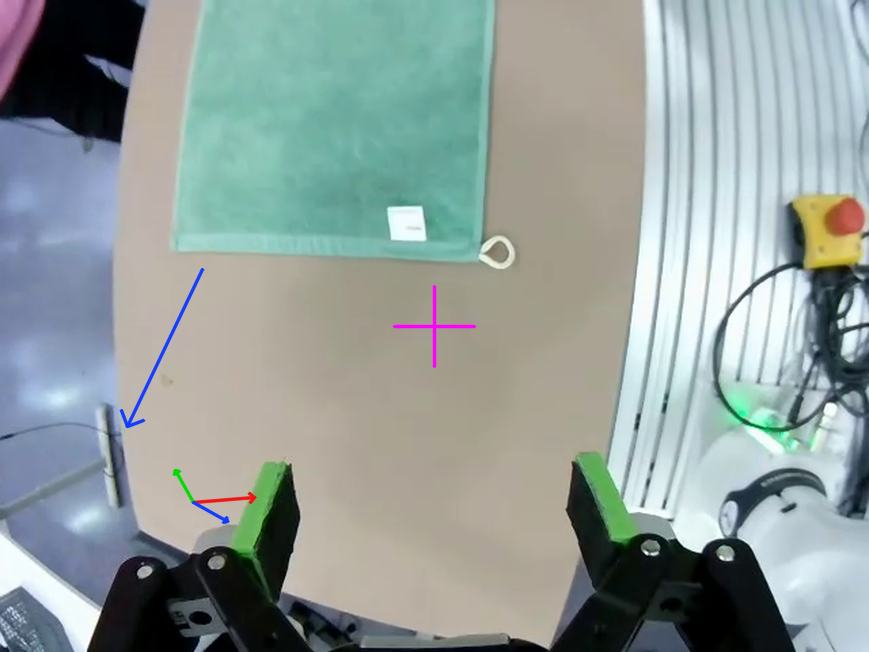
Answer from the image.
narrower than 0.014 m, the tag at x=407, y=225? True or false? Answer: False.
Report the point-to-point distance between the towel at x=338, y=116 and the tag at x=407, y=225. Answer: 0.129 m.
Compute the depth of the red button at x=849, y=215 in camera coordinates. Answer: 0.362 m.
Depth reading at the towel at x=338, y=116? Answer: 0.434 m.
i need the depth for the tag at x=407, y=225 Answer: 0.437 m.
